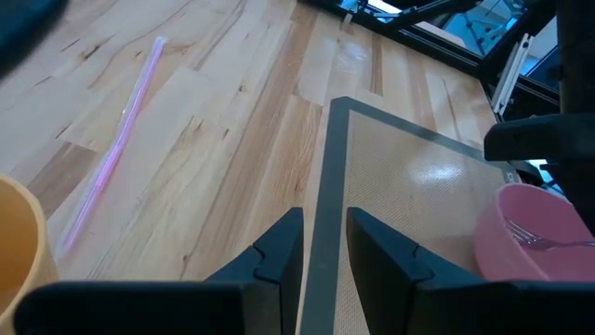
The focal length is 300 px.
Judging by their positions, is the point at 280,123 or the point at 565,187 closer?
the point at 565,187

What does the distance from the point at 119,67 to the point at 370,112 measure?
0.31 meters

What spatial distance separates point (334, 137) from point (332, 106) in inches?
2.28

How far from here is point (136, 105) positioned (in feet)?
0.97

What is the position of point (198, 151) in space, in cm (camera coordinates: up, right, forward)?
(1.8, -9.7, 28.7)

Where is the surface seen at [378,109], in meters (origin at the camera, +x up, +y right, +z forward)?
(0.088, 0.115, 0.436)

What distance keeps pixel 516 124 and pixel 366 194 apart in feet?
0.53

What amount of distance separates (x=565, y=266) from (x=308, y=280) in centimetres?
30.0

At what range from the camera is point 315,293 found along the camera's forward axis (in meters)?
0.24

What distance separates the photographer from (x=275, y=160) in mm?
313

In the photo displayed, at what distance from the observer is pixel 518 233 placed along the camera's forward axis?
0.35m

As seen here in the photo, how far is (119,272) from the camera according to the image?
205mm

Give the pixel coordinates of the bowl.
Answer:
(530,251)

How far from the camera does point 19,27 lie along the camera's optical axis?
0.30 m

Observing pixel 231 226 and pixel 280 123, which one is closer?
pixel 231 226

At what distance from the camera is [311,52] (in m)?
0.47

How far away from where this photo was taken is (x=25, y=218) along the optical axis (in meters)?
0.13

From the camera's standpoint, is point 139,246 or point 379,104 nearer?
point 139,246
